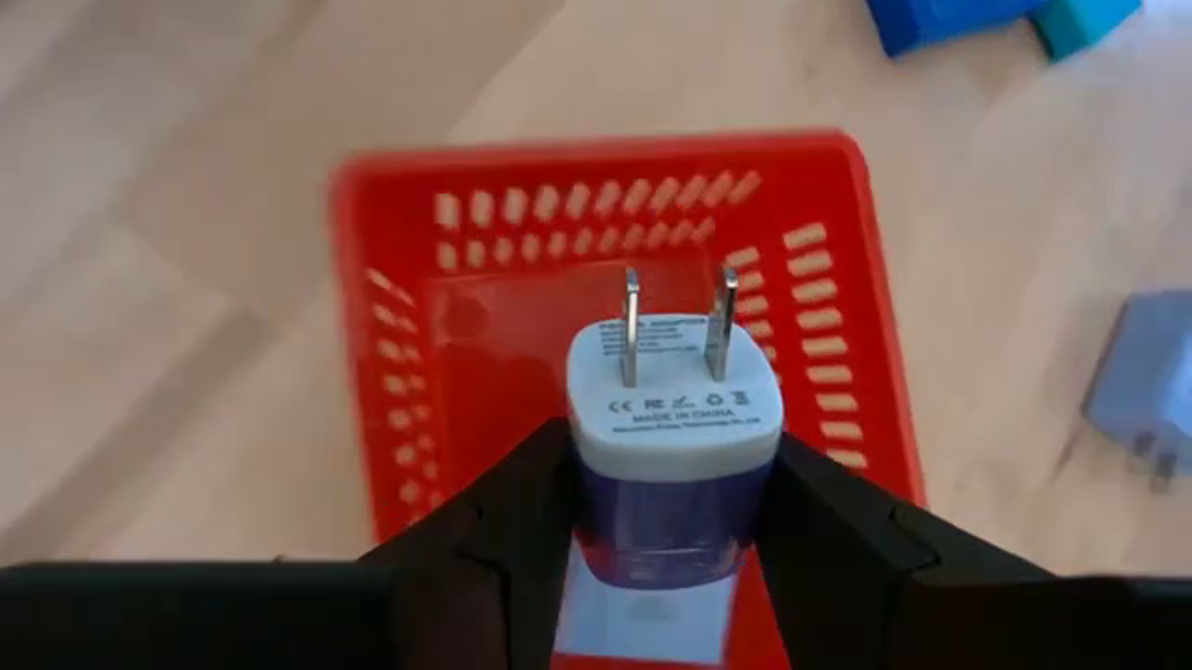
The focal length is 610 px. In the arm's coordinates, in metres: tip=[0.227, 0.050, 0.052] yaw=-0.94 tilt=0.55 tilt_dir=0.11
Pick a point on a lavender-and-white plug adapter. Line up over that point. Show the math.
Lavender-and-white plug adapter: pixel (667, 421)
Where the gripper would land: (657, 446)
Gap right in the image ≈ -0.010 m
Gap up in the image ≈ 0.005 m
Image right, in the arm's axes = (cos(yaw), sin(yaw)) = (cos(-0.94), sin(-0.94)) = (0.590, -0.808)
Image up, in the arm's axes = (-sin(yaw), cos(yaw)) = (0.808, 0.590)
Move = gap right × image right + gap up × image up = -0.010 × (0.590, -0.808) + 0.005 × (0.808, 0.590) = (-0.002, 0.011) m
Target = tip + move = (0.227, 0.050) + (-0.002, 0.011) = (0.225, 0.061) m
Length of the move = √((-0.002)² + 0.011²) = 0.011 m
Lined up to begin with (within 0.02 m)? 0.011 < 0.02, so yes
